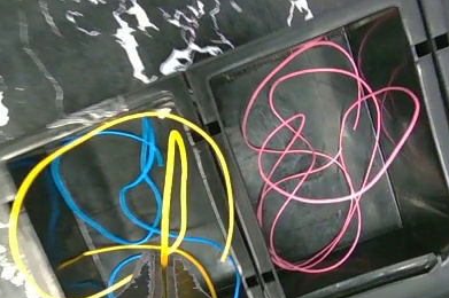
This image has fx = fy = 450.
Q1. Any idea how wide the black compartment box at x=419, y=226 is? Reply in plain English.
A1. The black compartment box at x=419, y=226 is roughly 11.5 cm across.

Q2. please estimate depth for the black compartment box at x=419, y=226
Reply in plain English.
A2. Along the camera's viewing axis, the black compartment box at x=419, y=226 is 29.8 cm out.

